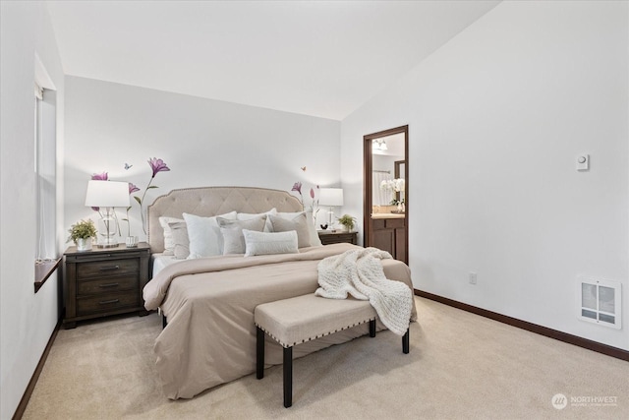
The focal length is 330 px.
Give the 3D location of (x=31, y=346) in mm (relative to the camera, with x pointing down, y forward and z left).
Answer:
(825, 2010, 1706)

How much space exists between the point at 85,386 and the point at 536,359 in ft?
10.2

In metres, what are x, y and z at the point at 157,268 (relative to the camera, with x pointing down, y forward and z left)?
(0.55, 3.18, 1.50)

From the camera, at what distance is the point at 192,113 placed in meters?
4.05

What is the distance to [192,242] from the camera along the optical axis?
3305 millimetres

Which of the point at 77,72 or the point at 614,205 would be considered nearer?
the point at 614,205

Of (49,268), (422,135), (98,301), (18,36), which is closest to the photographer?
(18,36)

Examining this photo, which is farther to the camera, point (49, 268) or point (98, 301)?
point (98, 301)

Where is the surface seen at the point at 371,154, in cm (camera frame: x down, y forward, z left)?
(-81, 491, -83)

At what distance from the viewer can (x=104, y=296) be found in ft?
10.4

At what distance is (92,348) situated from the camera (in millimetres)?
2619

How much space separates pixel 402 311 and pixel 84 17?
3316 millimetres

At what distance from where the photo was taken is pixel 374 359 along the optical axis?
245cm

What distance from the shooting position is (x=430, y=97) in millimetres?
3875

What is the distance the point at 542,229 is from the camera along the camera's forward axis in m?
2.93

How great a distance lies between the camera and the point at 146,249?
334 cm

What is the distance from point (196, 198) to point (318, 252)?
1739 millimetres

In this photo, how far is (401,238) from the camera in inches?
211

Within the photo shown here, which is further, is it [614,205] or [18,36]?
[614,205]

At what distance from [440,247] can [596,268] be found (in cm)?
142

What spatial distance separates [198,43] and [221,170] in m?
1.57

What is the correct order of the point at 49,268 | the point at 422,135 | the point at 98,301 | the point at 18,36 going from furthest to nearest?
the point at 422,135 > the point at 98,301 > the point at 49,268 > the point at 18,36

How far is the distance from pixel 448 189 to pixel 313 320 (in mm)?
2461
